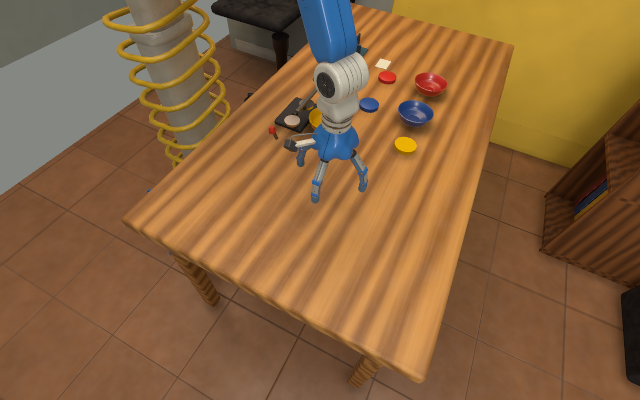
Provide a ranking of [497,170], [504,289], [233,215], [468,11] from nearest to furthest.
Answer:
[233,215] → [504,289] → [468,11] → [497,170]

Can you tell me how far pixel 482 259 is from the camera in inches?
61.31

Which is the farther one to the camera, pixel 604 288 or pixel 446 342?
pixel 604 288

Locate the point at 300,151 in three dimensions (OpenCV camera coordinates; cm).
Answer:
(-4.4, -11.0, 73.2)

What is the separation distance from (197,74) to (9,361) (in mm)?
1285

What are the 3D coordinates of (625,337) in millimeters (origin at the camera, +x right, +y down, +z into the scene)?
(1268, 571, 1342)

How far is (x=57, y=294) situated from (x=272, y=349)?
0.950 m

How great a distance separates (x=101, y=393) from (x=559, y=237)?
1.977m

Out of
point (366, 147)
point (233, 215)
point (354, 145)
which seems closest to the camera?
point (354, 145)

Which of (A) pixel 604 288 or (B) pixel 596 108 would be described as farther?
(B) pixel 596 108

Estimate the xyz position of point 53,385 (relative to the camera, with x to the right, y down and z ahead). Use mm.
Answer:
(-970, 675, 1177)

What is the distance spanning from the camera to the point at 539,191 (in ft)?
6.003

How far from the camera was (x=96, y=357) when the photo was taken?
1237mm

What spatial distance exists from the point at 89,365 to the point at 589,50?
2.505 m

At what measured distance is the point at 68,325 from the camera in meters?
1.301

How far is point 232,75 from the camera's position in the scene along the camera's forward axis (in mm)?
2373

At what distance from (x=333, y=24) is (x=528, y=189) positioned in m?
1.798

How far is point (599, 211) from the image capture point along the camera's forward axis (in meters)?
1.292

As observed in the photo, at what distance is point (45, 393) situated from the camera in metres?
1.161

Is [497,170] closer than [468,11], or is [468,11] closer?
[468,11]

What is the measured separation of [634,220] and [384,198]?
3.706ft

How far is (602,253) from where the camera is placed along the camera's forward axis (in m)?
1.429

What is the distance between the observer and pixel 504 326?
4.500 feet
